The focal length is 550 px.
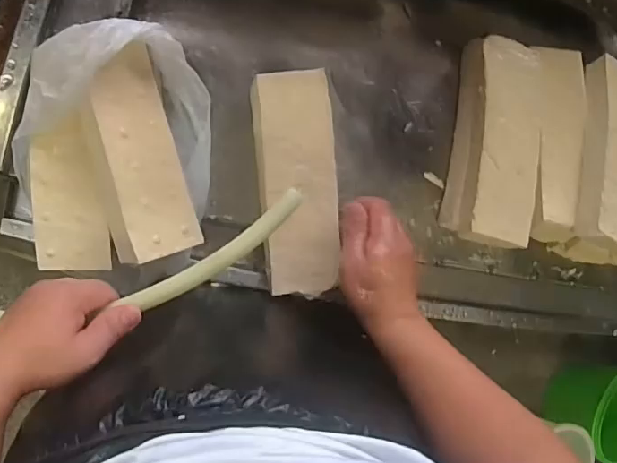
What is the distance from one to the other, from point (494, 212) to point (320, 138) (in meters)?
0.212

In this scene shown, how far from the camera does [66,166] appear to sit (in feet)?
1.698

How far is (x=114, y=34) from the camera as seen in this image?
48.1cm

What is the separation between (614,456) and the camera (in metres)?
1.351

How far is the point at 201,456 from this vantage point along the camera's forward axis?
27.7cm

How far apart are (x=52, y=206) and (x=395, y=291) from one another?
1.163 feet

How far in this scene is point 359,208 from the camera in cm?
56.3

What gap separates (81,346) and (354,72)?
0.430 metres

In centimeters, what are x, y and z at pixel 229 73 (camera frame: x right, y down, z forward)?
(-8.7, -17.7, 59.7)

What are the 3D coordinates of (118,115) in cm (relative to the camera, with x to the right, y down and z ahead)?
(-18.8, -11.5, 51.8)

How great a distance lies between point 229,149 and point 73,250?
0.662 feet

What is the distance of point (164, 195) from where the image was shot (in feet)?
1.773

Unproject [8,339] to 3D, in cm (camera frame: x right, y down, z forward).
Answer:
(-22.5, 8.8, 37.2)

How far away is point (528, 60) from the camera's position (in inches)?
24.41

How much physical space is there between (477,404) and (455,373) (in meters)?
0.039

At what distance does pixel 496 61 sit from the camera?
2.009ft

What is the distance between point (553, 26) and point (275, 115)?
1.636 ft

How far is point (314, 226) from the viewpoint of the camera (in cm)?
57.7
